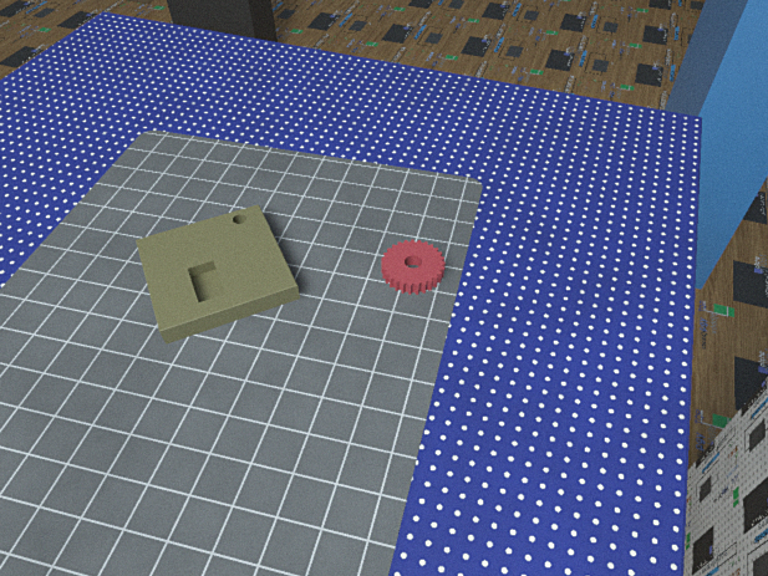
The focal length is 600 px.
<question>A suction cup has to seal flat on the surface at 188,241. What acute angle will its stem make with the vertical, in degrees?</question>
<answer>0</answer>
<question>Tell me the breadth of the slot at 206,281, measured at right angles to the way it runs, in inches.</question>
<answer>0.7</answer>
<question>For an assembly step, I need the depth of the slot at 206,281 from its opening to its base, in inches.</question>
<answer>0.3</answer>
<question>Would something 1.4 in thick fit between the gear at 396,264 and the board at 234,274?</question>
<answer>yes</answer>
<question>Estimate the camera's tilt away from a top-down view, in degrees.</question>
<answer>41</answer>
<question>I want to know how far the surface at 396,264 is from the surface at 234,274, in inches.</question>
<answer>4.2</answer>
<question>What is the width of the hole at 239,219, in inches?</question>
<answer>0.4</answer>
